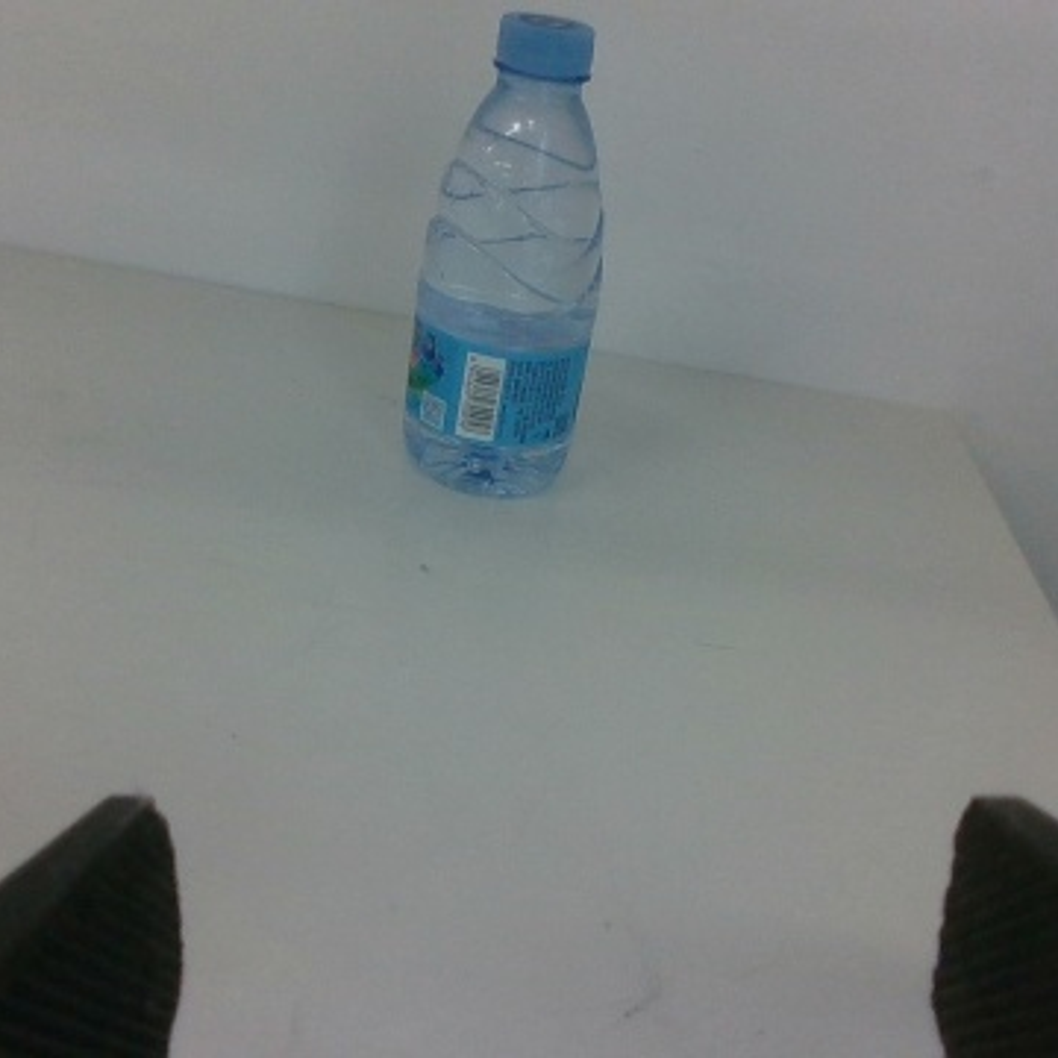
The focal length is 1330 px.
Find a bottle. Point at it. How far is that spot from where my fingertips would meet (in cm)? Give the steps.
Where the fingertips would meet: pixel (573, 882), depth ≈ 11.9 cm
Bottle: pixel (515, 233), depth ≈ 44.7 cm
Forward = object depth − fingertip depth = 44.7 − 11.9 = 32.8 cm
Right of the fingertips ≈ -0.1 cm
Down from the fingertips ≈ -13.0 cm
Total distance = √(forward² + right² + down²) = √(32.8² + (-0.1)² + (-13.0)²) = 35.3 cm
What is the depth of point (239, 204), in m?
0.619
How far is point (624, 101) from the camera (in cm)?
58.7
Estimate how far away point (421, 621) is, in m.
0.425
